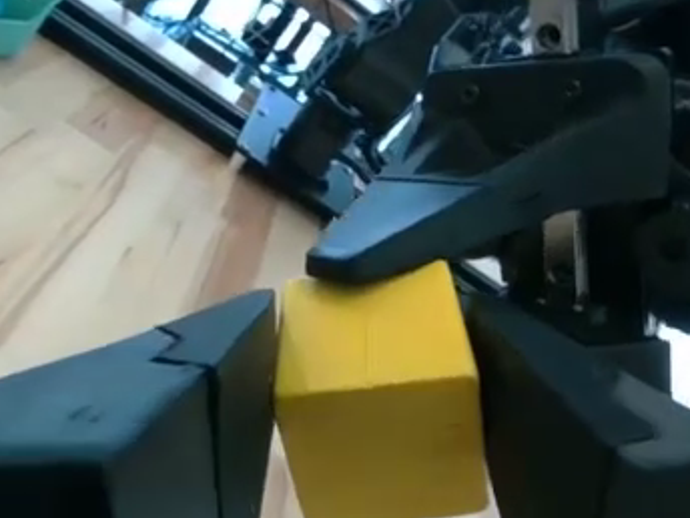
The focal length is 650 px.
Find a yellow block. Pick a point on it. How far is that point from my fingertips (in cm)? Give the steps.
Where the fingertips would meet: at (367, 327), depth: about 11.0 cm
Yellow block: at (380, 386), depth: about 9.0 cm
Ahead = object depth - fingertip depth = 9.0 - 11.0 = -2.0 cm
Right of the fingertips: about 0.0 cm
Down from the fingertips: about 0.5 cm
Distance = sqrt(ahead^2 + right^2 + down^2) = sqrt((-2.0)^2 + 0.0^2 + 0.5^2) = 2.1 cm
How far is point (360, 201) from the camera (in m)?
0.130
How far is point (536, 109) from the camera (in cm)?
14.7
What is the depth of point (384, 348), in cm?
9.7
